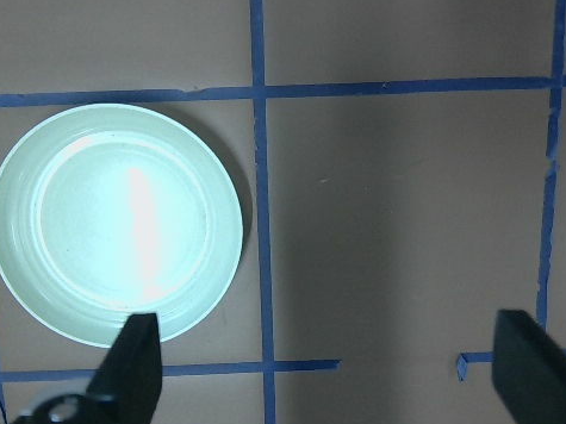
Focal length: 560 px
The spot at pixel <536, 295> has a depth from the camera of 48.4 cm.
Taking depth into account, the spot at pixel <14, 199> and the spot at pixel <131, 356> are 36.7 cm apart.
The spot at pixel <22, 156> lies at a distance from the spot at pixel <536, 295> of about 44.0 cm.
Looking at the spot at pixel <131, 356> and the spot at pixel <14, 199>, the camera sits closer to the spot at pixel <131, 356>.
